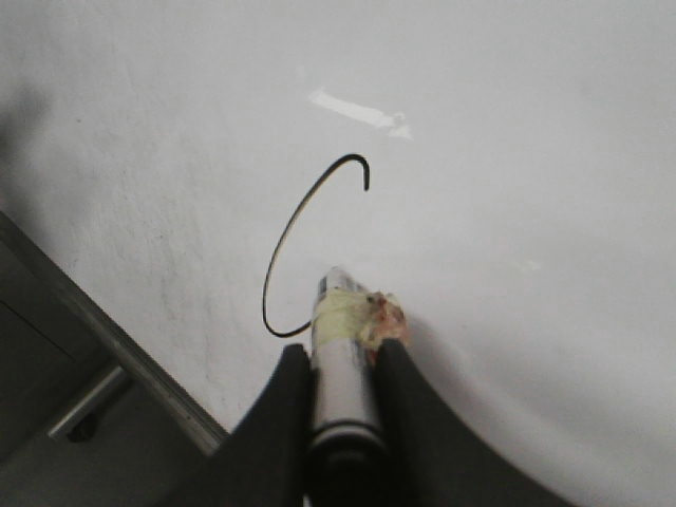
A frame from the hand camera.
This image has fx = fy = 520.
Question: What depth would a depth sensor at the camera report for the point at (420, 340)? Roughly is fine. Reply in plain English.
Answer: I'd say 8 inches.

Question: please estimate depth for the point at (161, 360)
Roughly is fine. Reply in plain English.
Answer: The camera is 12 inches from the point at (161, 360).

Question: closer one? the point at (320, 134) / the point at (613, 206)
Reply in plain English.
Answer: Should be the point at (613, 206).

Question: Depth to the point at (587, 268), please. Roughly is fine. Reply in plain English.
Answer: It's roughly 6 inches from the lens.

